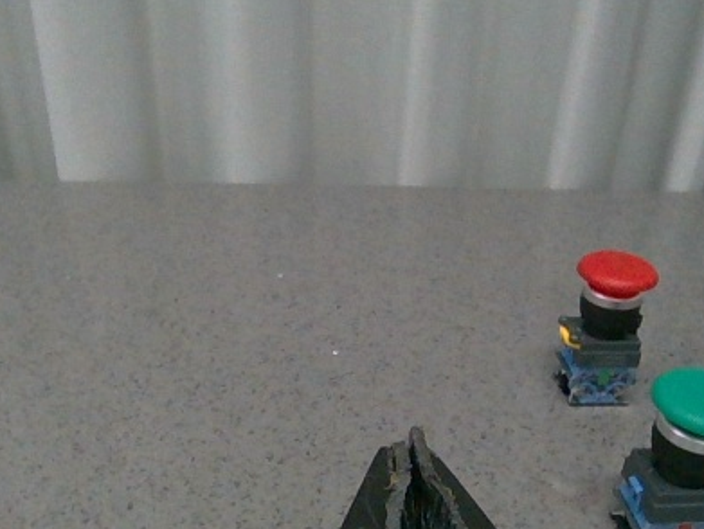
### Along the viewing direction, how far away is pixel 551,398?
[A] 39.3 centimeters
[B] 26.2 centimeters
A

### Find the distance between pixel 105,315 and pixel 551,398.
[A] 28.0 centimeters
[B] 9.4 centimeters
[C] 16.2 centimeters
A

### Length of the straight line joining pixel 296,162 and pixel 36,22?
[A] 25.8 centimeters
[B] 7.8 centimeters
[C] 14.2 centimeters
[D] 46.9 centimeters
A

